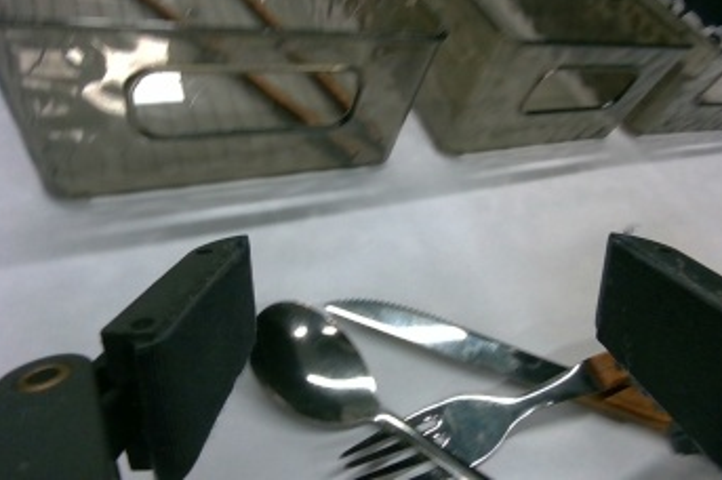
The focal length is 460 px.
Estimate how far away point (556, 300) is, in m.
0.221
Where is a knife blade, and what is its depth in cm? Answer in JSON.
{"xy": [419, 333], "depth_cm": 18.5}
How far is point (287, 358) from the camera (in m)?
0.152
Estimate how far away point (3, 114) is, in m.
0.189
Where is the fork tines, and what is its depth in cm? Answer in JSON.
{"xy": [440, 430], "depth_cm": 16.5}
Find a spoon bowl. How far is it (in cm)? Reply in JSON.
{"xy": [308, 358], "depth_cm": 15.4}
